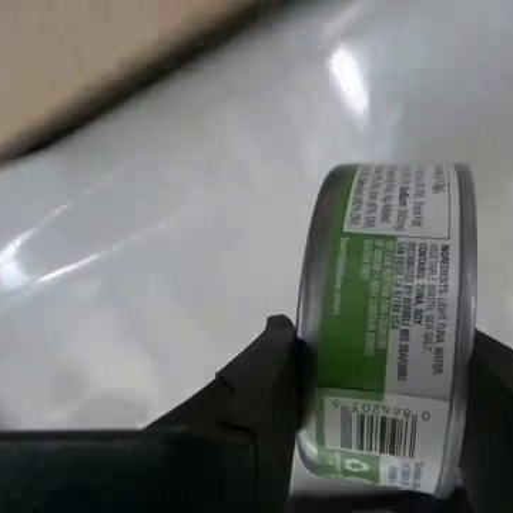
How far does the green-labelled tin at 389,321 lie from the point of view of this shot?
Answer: about 8.4 cm
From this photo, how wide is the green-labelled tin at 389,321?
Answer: about 3.3 cm
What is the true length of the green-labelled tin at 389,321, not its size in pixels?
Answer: about 6.8 cm
